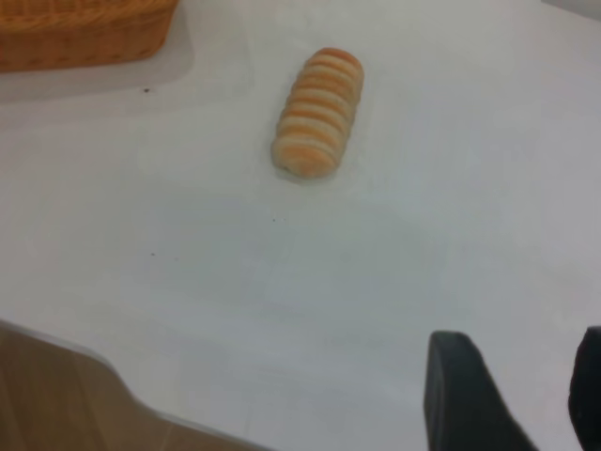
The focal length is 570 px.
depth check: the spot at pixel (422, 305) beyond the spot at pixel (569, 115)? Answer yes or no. No
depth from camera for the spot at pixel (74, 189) Roughly 479 mm
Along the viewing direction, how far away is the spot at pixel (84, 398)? Roughly 399 mm
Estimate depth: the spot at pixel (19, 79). Roughly 527 mm
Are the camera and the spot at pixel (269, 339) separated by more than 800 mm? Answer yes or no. No
